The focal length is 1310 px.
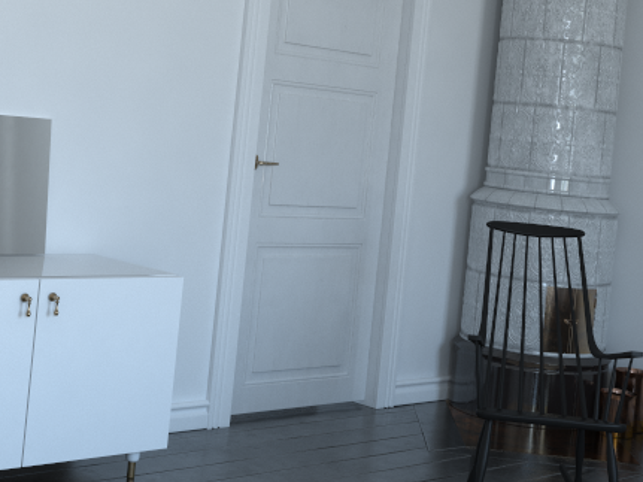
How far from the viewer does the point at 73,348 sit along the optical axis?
4406 millimetres

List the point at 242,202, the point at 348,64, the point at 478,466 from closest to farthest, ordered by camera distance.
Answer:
the point at 478,466 < the point at 242,202 < the point at 348,64

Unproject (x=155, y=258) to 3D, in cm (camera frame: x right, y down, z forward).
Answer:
(-67, 7, 531)

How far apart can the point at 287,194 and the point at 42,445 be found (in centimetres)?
188

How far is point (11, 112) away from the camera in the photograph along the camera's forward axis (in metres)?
4.74

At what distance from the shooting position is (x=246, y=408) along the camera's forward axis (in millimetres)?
5852

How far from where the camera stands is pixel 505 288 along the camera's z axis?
6300mm

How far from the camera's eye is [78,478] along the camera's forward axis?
470 centimetres

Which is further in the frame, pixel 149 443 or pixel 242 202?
pixel 242 202

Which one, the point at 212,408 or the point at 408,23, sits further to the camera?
the point at 408,23

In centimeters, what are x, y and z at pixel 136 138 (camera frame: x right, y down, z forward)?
(-73, -41, 516)

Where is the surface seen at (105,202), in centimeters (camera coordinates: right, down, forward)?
(-84, -15, 509)

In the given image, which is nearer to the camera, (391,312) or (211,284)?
(211,284)

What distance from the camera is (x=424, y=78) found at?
20.6 feet

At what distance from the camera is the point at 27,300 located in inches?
166

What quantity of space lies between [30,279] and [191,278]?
128cm

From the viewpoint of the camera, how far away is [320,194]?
5996 mm

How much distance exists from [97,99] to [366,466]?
178cm

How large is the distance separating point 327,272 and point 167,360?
1537mm

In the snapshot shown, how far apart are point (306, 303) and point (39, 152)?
1661mm

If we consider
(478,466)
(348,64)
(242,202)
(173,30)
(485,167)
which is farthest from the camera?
(485,167)

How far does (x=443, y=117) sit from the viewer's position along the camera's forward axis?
6.46 meters

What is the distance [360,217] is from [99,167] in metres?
1.57
